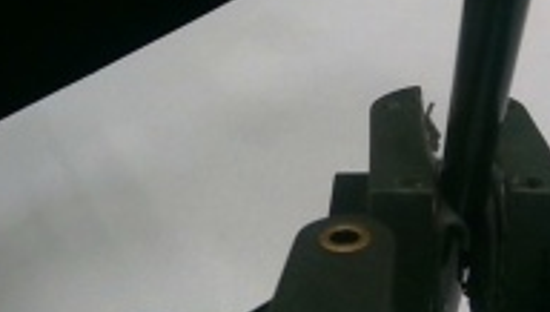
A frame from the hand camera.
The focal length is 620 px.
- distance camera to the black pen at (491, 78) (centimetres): 7.1
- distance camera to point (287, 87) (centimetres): 37.0
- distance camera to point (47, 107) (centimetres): 45.4
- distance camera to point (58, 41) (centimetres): 103.1
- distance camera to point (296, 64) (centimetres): 38.4
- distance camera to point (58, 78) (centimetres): 105.6
